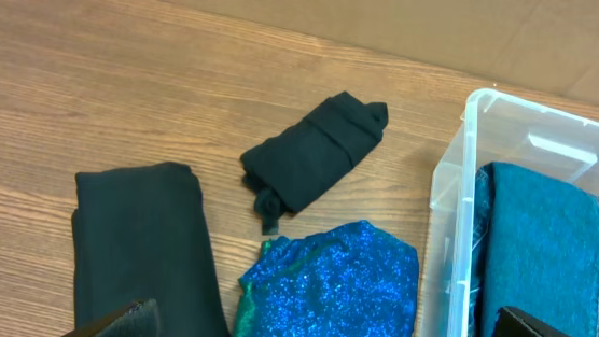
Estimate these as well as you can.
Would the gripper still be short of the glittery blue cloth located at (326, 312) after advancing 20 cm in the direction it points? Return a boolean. false
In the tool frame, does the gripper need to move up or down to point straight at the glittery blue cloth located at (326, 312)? down
